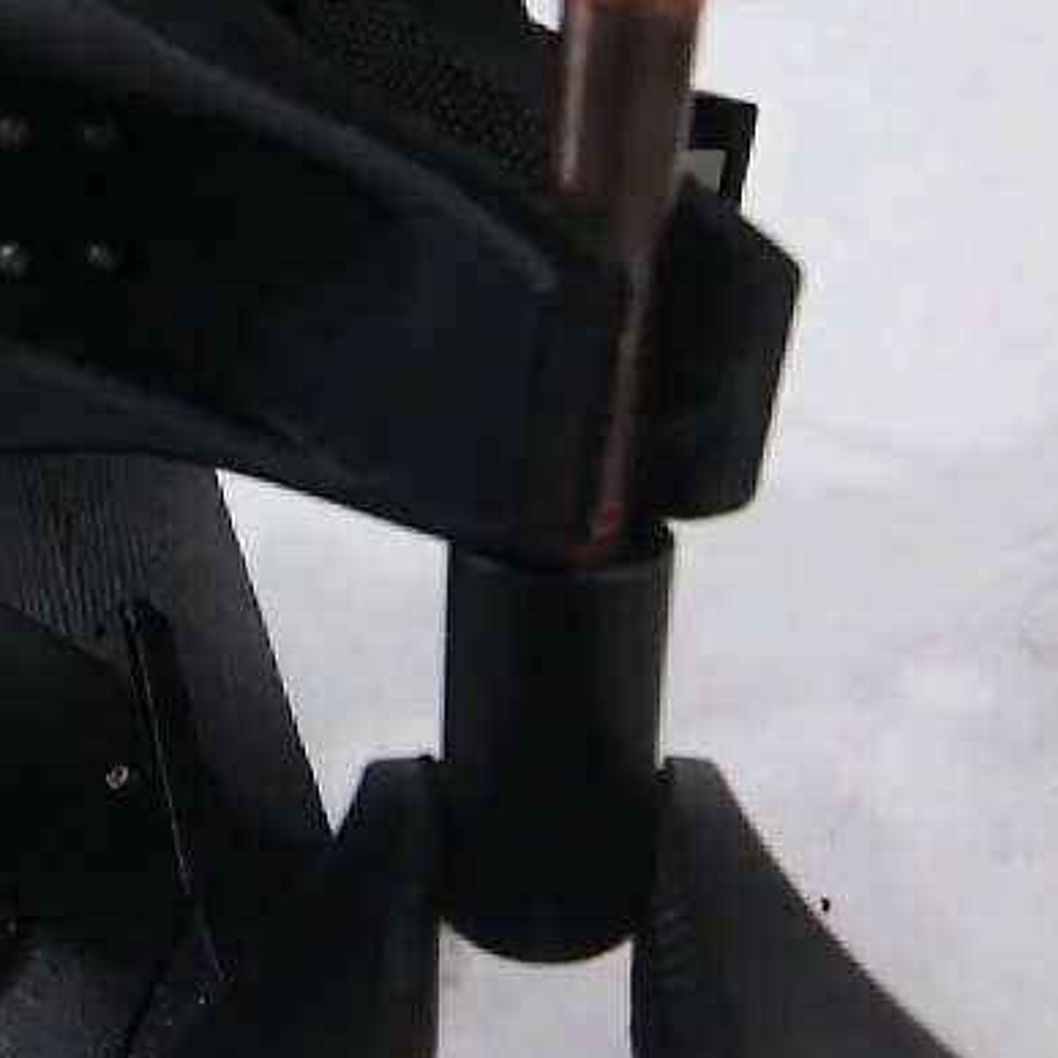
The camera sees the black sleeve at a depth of 10 cm.
